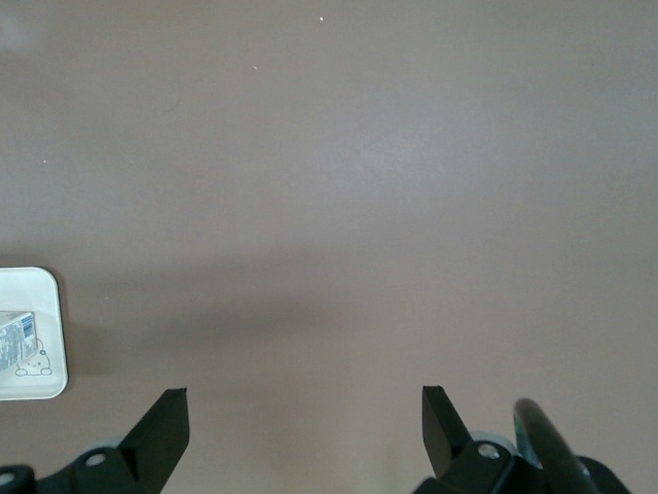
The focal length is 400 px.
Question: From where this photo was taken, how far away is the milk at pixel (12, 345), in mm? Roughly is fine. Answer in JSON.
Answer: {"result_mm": 602}

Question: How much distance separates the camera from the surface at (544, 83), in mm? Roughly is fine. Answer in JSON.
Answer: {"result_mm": 603}

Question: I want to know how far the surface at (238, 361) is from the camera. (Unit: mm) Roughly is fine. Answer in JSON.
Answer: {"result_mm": 657}

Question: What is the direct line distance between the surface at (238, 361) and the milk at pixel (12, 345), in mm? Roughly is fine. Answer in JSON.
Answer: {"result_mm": 339}

